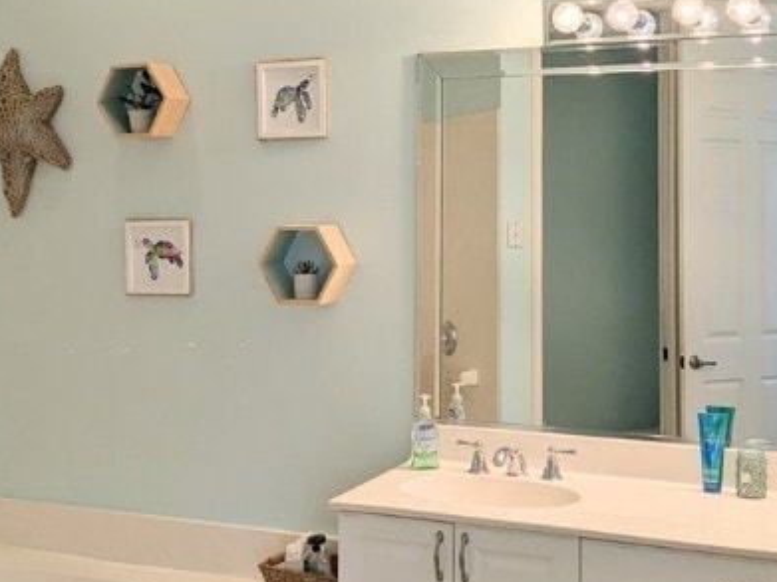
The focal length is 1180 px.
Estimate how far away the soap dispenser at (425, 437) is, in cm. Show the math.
Opposite edges: (423, 393), (423, 470)
True span ≈ 19.7 cm
Span in the image = 470 − 393 = 77 px
Distance = focal length × true span / span in the image = 1180 × 19.7 / 77 = 301.9 cm
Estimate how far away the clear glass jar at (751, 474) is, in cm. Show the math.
Opposite edges: (752, 442), (752, 499)
True span ≈ 13.2 cm
Span in the image = 499 − 442 = 57 px
Distance = focal length × true span / span in the image = 1180 × 13.2 / 57 = 273.3 cm
